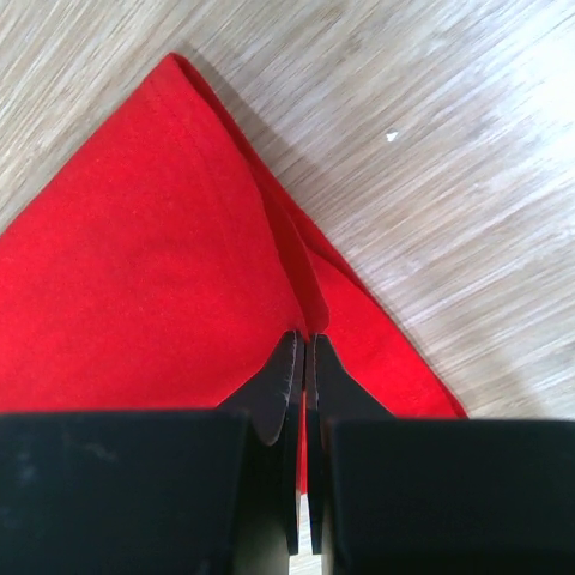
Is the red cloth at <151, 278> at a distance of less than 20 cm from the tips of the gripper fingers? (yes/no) Yes.
